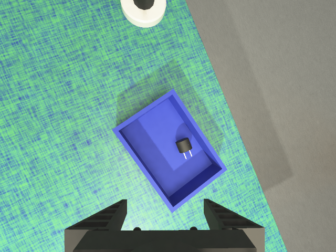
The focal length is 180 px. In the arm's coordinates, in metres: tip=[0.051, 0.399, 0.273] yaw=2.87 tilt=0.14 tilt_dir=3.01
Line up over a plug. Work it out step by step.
Plug: pixel (184, 146)
Where the gripper would land: (151, 163)
Offset right in the picture ≈ 0.060 m
Offset up in the picture ≈ 0.037 m
Picture right, in the arm's axes = (cos(yaw), sin(yaw)) = (cos(2.87), sin(2.87)) = (-0.963, 0.268)
Picture up, in the arm's axes = (-sin(yaw), cos(yaw)) = (-0.268, -0.963)
Move = offset right · picture right + offset up · picture up = 0.060 · (-0.963, 0.268) + 0.037 · (-0.268, -0.963) = (-0.068, -0.020) m
Target = tip + move = (0.051, 0.399) + (-0.068, -0.020) = (-0.017, 0.379) m
Length of the move = √((-0.068)² + (-0.020)²) = 0.071 m
Lined up before moving (within 0.02 m)? 0.071 ≥ 0.02, so no
